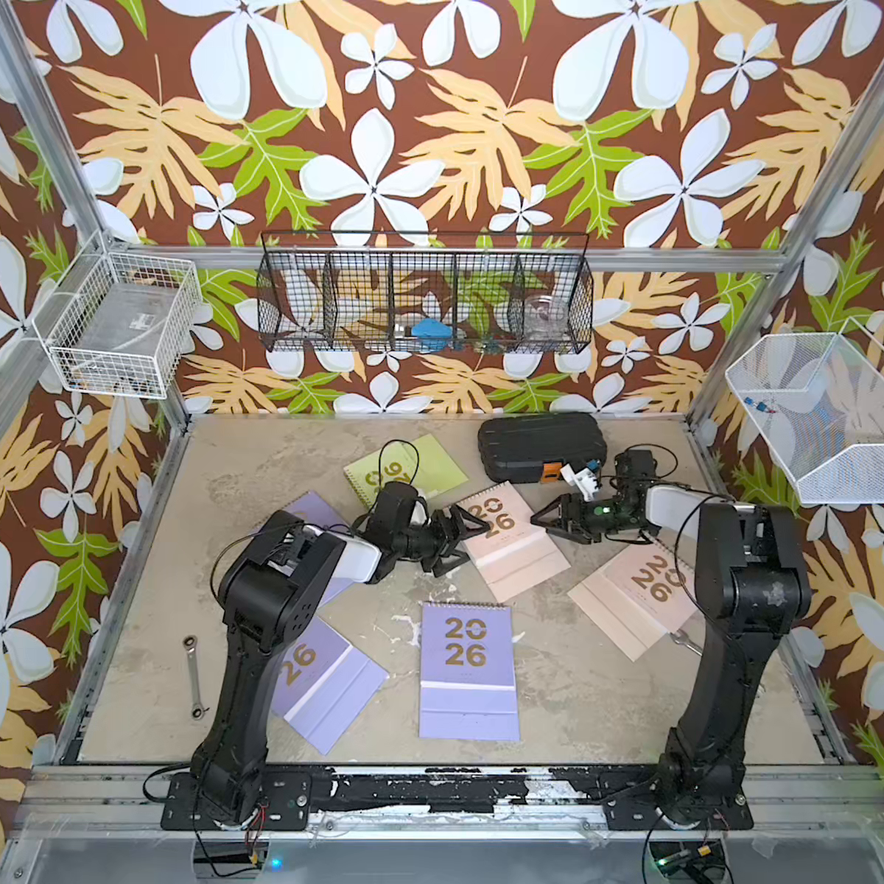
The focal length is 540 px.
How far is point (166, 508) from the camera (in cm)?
107.9
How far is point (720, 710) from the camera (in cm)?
61.9
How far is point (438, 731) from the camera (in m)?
0.811
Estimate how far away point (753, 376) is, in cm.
106.7
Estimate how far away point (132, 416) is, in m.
1.079
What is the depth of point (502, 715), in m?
0.832
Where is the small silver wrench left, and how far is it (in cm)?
(190, 642), 90.2 cm
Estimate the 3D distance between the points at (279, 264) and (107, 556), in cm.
61.3
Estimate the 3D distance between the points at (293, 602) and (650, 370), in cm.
94.6
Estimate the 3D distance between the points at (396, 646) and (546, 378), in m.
0.658
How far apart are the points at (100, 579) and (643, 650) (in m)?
0.953
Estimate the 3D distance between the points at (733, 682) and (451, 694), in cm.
40.0
